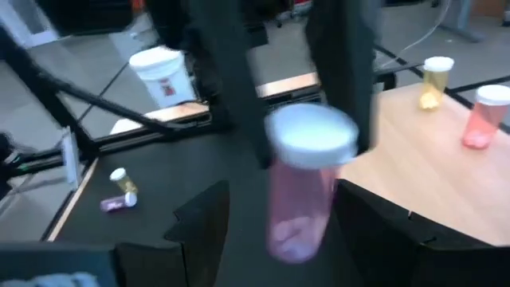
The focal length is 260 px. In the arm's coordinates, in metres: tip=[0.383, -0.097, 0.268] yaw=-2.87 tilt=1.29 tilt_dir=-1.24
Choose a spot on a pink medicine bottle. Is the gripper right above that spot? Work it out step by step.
Pink medicine bottle: pixel (304, 191)
Going straight down, the gripper lands at: (281, 188)
Error right in the image ≈ 0.008 m
Error up in the image ≈ -0.018 m
Image right, in the arm's axes = (cos(yaw), sin(yaw)) = (cos(-2.87), sin(-2.87)) = (-0.963, -0.268)
Image up, in the arm's axes = (-sin(yaw), cos(yaw)) = (0.268, -0.963)
Move = error right × image right + error up × image up = 0.008 × (-0.963, -0.268) + (-0.018) × (0.268, -0.963) = (-0.013, 0.015) m
New position = tip + move = (0.383, -0.097) + (-0.013, 0.015) = (0.370, -0.082) m
Distance to move = √((-0.013)² + 0.015²) = 0.01985 m
Lined up (within 0.02 m)? 0.01985 < 0.02, so yes
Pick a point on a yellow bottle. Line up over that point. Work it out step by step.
Yellow bottle: pixel (434, 81)
Going straight down, the gripper lands at: (281, 188)
Error right in the image ≈ 0.188 m
Error up in the image ≈ 0.212 m
Image right, in the arm's axes = (cos(yaw), sin(yaw)) = (cos(-2.87), sin(-2.87)) = (-0.963, -0.268)
Image up, in the arm's axes = (-sin(yaw), cos(yaw)) = (0.268, -0.963)
Move = error right × image right + error up × image up = 0.188 × (-0.963, -0.268) + 0.212 × (0.268, -0.963) = (-0.124, -0.255) m
New position = tip + move = (0.383, -0.097) + (-0.124, -0.255) = (0.259, -0.352) m
Distance to move = √((-0.124)² + (-0.255)²) = 0.284 m
Already lined up (within 0.02 m)? 0.284 ≥ 0.02, so no
